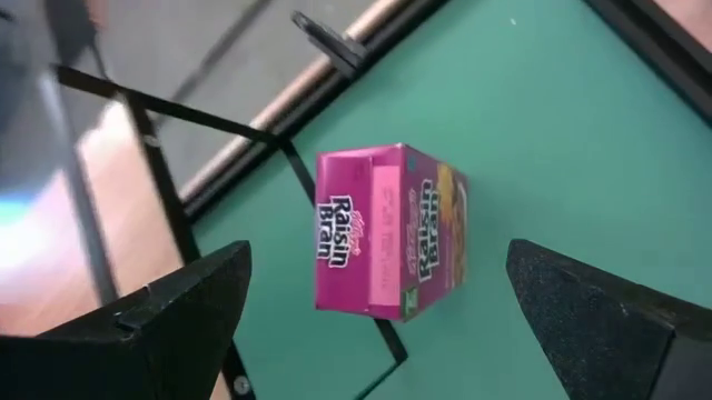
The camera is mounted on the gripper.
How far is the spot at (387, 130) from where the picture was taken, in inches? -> It's about 11.6 in away.
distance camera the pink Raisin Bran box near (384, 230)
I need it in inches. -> Approximately 5.6 in.
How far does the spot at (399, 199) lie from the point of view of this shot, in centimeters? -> 14.1 cm, roughly.
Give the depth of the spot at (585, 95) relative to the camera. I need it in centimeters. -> Around 22.0 cm.
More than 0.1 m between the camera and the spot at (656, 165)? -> yes
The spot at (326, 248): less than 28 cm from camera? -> yes
